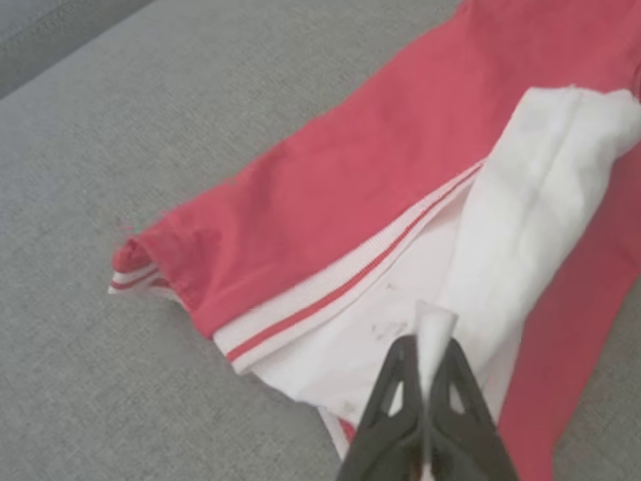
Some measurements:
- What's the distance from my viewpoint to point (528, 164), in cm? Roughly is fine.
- The estimated depth of point (528, 164) from the camera is 14 cm.
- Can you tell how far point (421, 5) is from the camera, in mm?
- In this image, the depth of point (421, 5) is roughly 277 mm.
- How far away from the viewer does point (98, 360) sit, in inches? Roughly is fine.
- Point (98, 360) has a depth from the camera of 8 in.
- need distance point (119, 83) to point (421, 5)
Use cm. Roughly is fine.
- The actual distance between point (119, 83) and point (421, 5) is close to 17 cm.
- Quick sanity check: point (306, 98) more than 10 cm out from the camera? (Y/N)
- Y
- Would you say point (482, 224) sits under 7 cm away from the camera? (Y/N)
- N
